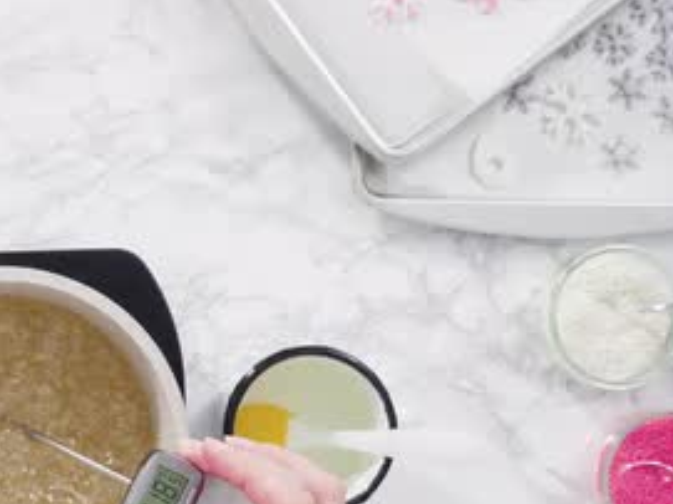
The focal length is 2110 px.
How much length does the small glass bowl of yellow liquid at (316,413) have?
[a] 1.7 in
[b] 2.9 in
[b] 2.9 in
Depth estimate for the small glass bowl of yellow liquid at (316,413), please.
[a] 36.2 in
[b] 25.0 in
[a] 36.2 in
